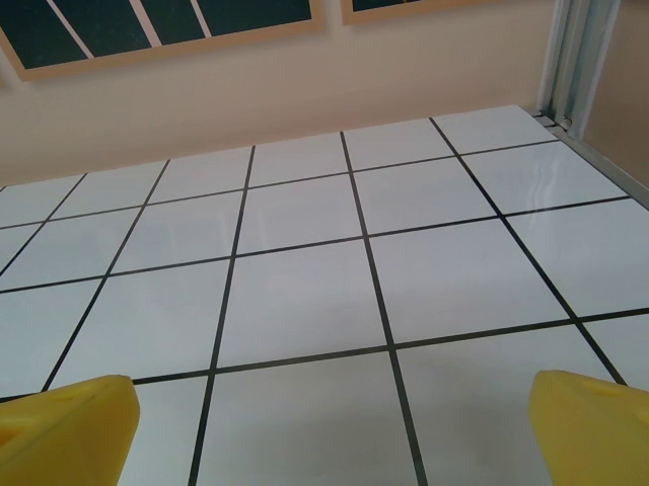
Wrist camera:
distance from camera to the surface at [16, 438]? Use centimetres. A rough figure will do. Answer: 6 cm
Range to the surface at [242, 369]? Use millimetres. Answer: 220 mm
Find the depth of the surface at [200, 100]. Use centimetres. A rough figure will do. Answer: 44 cm
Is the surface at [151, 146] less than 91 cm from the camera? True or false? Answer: true
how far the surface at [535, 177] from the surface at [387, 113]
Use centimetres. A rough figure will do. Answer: 19 cm
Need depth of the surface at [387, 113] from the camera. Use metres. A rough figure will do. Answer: 0.46 m
